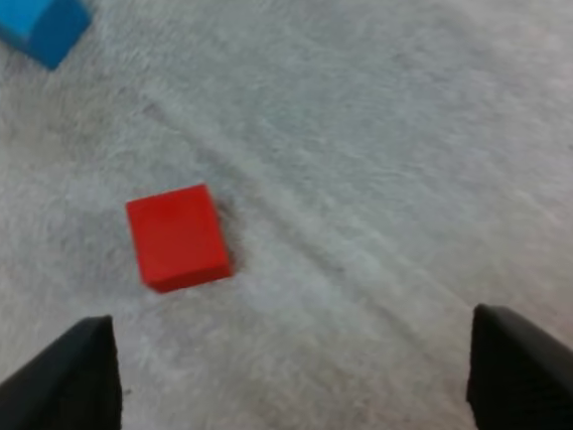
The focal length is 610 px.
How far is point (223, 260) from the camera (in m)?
0.30
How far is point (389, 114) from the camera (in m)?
0.33
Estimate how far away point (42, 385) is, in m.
0.08
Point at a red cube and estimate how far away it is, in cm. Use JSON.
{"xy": [177, 239], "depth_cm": 30.2}
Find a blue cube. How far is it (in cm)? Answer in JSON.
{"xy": [27, 11], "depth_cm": 32.6}
